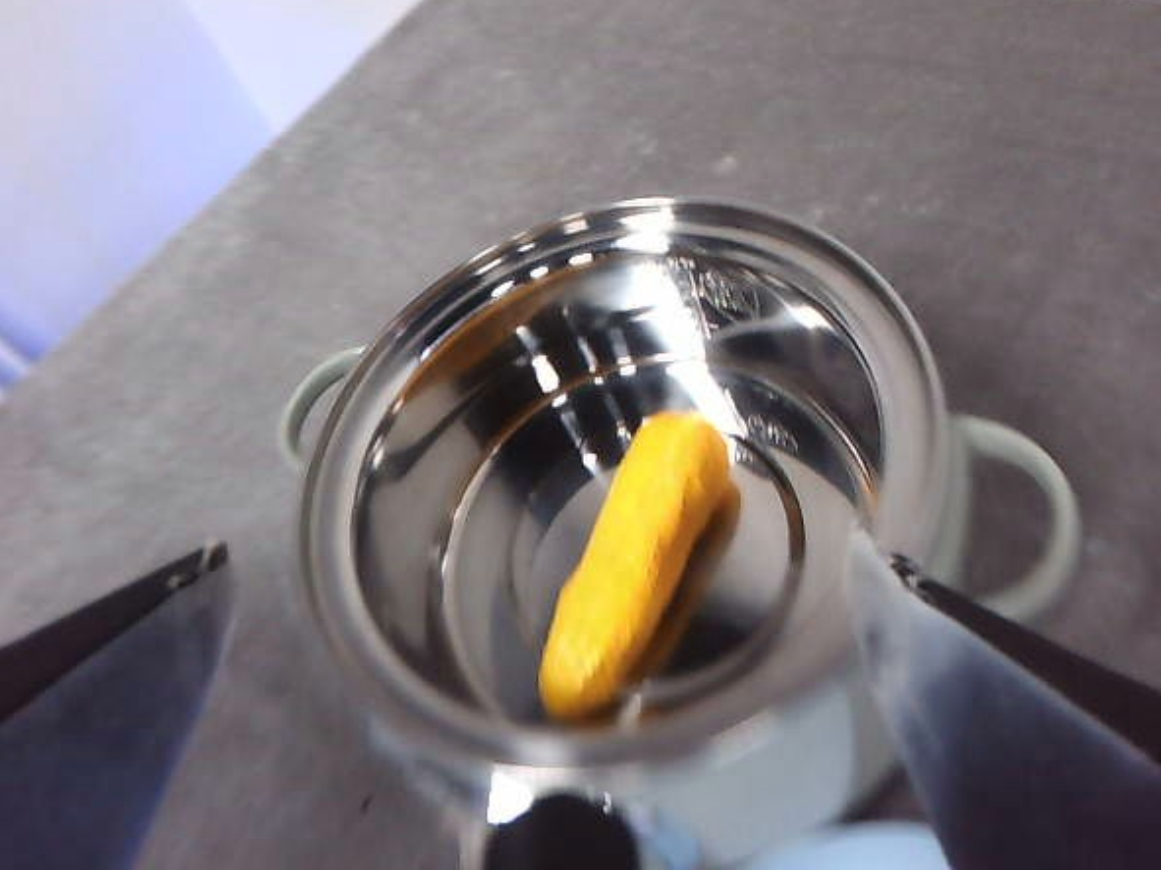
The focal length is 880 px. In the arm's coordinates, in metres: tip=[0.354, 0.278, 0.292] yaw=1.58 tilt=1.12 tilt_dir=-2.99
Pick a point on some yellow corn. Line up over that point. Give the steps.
Yellow corn: at (643, 556)
Where the gripper would land: below the picture
Offset right in the picture: about -0.015 m
Offset up in the picture: about 0.114 m
Picture right, in the arm's axes = (cos(yaw), sin(yaw)) = (cos(1.58), sin(1.58)) = (-0.009, 1.000)
Picture up, in the arm's axes = (-sin(yaw), cos(yaw)) = (-1.000, -0.009)
Move = offset right * picture right + offset up * picture up = -0.015 * (-0.009, 1.000) + 0.114 * (-1.000, -0.009) = (-0.114, -0.016) m
New position = tip + move = (0.354, 0.278) + (-0.114, -0.016) = (0.240, 0.262) m
Distance to move = sqrt((-0.114)^2 + (-0.016)^2) = 0.115 m
Lined up before moving (within 0.02 m)? 0.115 >= 0.02, so no
